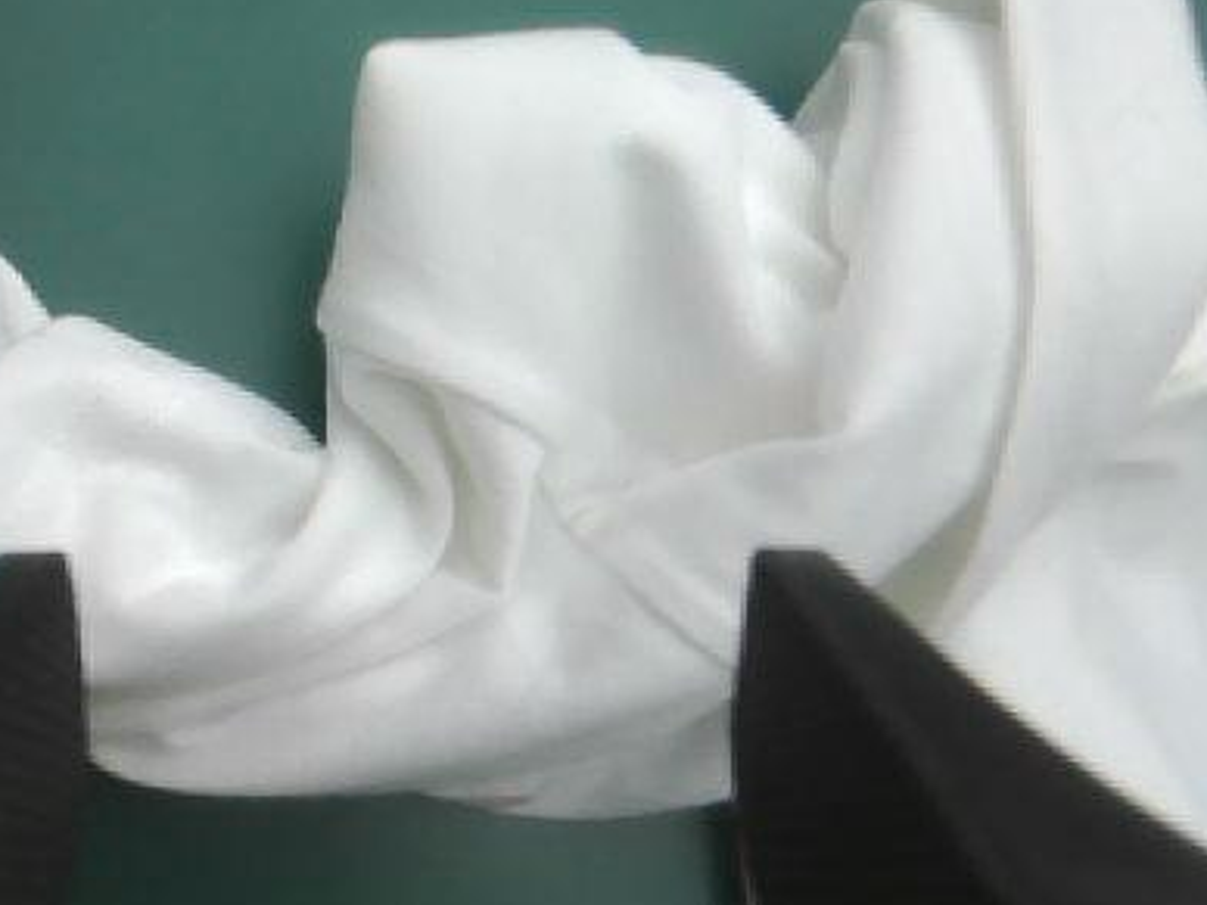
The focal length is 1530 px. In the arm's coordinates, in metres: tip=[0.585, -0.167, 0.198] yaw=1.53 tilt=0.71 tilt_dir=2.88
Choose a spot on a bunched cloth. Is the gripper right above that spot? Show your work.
Bunched cloth: pixel (514, 427)
Spot straight below the gripper: (321, 698)
Offset right in the image ≈ 0.024 m
Offset up in the image ≈ 0.032 m
Image right, in the arm's axes = (cos(yaw), sin(yaw)) = (cos(1.53), sin(1.53)) = (0.041, 0.999)
Image up, in the arm's axes = (-sin(yaw), cos(yaw)) = (-0.999, 0.041)
Move = offset right × image right + offset up × image up = 0.024 × (0.041, 0.999) + 0.032 × (-0.999, 0.041) = (-0.031, 0.025) m
New position = tip + move = (0.585, -0.167) + (-0.031, 0.025) = (0.554, -0.142) m
Length of the move = √((-0.031)² + 0.025²) = 0.040 m
Lined up (within 0.02 m)? 0.040 ≥ 0.02, so no
